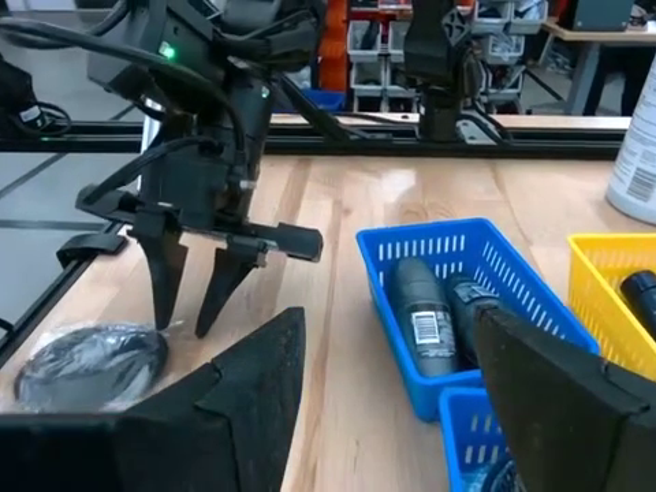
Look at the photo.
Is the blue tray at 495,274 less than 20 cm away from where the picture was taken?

No

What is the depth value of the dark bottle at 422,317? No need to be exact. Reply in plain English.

30 cm or so.

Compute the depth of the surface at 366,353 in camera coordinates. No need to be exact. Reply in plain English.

The depth is 32 cm.

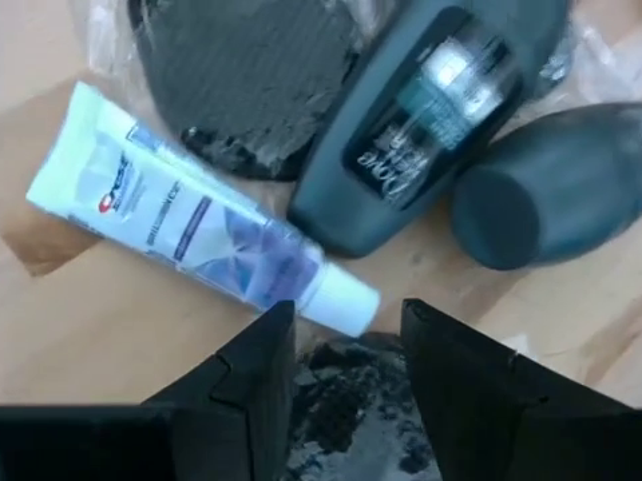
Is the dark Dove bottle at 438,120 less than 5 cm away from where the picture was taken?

No

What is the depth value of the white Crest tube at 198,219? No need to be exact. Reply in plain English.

12 cm or so.

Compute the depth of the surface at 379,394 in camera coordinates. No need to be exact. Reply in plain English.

The depth is 13 cm.

